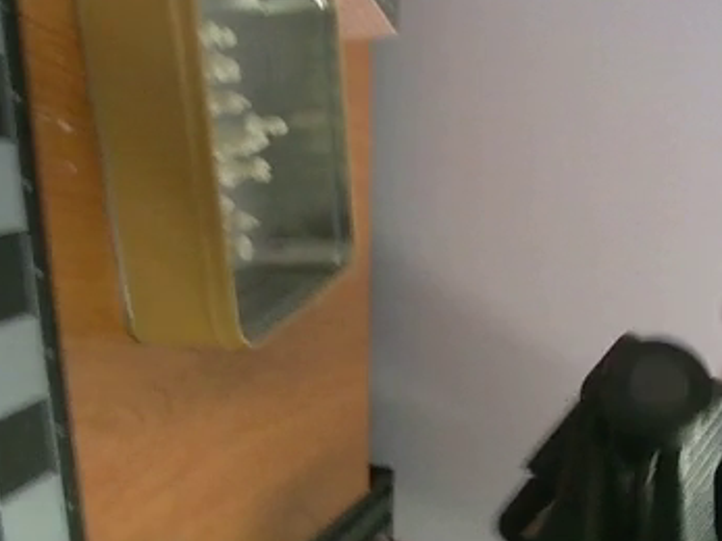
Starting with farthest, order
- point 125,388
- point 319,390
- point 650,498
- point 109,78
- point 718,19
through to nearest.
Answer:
point 718,19, point 319,390, point 125,388, point 109,78, point 650,498

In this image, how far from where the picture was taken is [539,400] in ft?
2.580

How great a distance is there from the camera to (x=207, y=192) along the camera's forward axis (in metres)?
0.371

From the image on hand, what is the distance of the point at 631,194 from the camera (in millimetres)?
760

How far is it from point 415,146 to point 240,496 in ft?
1.399

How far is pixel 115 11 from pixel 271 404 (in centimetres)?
28.8

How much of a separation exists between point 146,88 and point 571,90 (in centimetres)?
51.6

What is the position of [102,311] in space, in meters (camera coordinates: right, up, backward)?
(-0.117, -0.019, -0.386)

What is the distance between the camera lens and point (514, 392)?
794mm

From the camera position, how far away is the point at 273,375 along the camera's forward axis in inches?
22.30

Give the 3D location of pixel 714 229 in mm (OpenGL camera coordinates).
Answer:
(331, 38, -734)

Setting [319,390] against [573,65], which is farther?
[573,65]

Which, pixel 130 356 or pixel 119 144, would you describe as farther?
pixel 130 356

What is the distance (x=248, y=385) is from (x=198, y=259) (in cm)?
16.9

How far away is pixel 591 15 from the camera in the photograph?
77.4 cm

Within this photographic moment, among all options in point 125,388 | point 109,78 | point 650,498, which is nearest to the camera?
point 650,498

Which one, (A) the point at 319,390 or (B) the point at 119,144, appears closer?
(B) the point at 119,144

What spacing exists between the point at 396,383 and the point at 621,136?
1.084 feet

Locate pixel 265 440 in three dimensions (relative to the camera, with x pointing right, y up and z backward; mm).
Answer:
(-63, -114, -552)

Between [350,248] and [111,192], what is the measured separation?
19.8 centimetres

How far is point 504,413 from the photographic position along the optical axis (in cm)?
79.8

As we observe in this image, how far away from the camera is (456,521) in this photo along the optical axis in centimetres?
81.6

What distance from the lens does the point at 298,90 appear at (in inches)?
20.86
